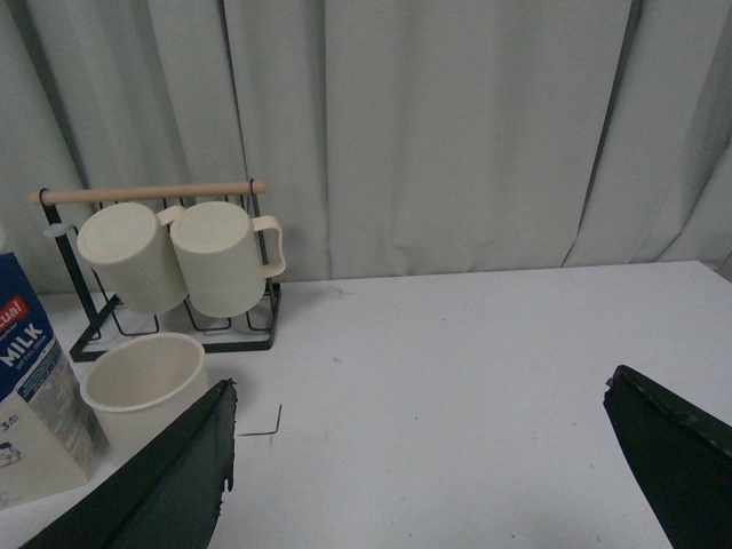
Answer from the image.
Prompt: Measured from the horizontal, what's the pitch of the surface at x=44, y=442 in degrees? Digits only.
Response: 78

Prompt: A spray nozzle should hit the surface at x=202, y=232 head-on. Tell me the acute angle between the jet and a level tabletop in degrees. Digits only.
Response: 67

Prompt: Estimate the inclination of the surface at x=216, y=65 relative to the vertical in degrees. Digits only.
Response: 8

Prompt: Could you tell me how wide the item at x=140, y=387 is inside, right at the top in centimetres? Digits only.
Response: 8.8

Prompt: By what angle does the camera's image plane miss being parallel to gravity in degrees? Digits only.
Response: 29

